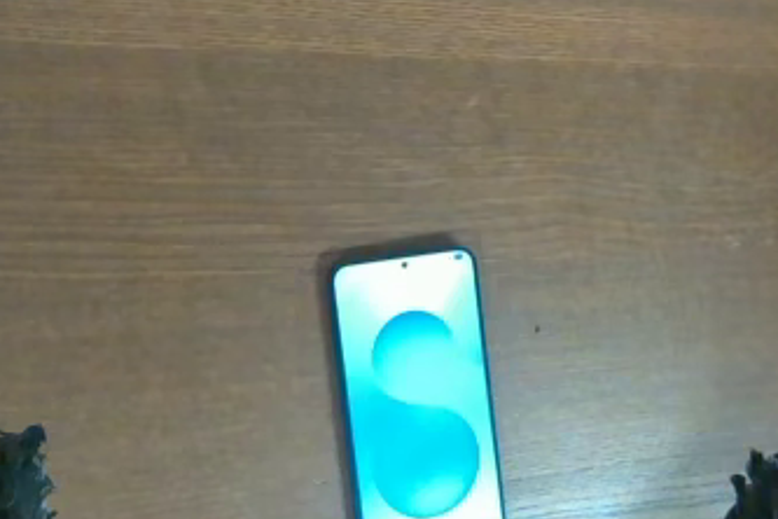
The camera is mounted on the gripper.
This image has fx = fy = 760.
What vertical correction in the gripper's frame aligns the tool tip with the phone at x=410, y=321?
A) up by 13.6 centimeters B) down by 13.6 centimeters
B
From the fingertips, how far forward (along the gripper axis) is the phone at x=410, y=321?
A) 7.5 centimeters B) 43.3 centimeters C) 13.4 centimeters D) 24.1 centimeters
D
